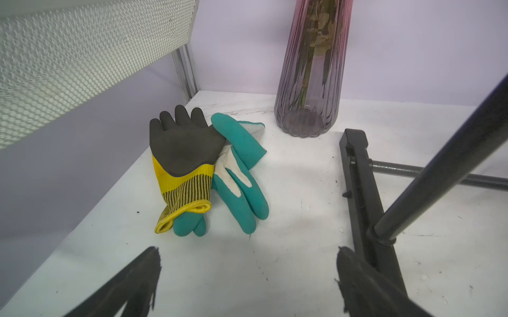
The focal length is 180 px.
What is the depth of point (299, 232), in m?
0.187
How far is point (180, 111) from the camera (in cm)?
33.4
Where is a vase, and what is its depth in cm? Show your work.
Pixel: (310, 82)
Edge pixels: (283, 62), (343, 71)
Size in pixels = sqrt((343 - 283)^2 + (71 - 62)^2) = 61 px
True size ≈ 8.4 cm
Depth = focal length * true size / size in pixels = 180 * 8.4 / 61 = 24.8 cm
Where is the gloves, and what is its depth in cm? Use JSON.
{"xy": [192, 164], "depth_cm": 22.2}
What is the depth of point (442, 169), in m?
0.097
